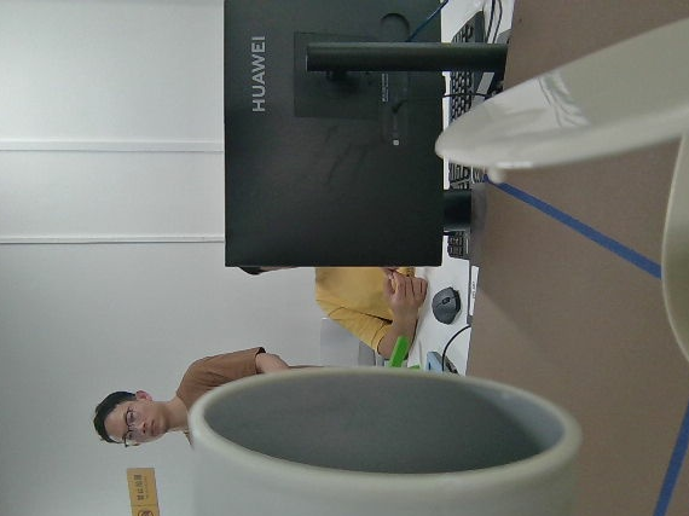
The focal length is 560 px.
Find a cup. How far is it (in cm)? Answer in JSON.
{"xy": [340, 474], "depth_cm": 9.8}
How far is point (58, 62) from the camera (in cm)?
236.0
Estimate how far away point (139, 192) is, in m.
2.580
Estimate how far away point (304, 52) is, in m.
0.789
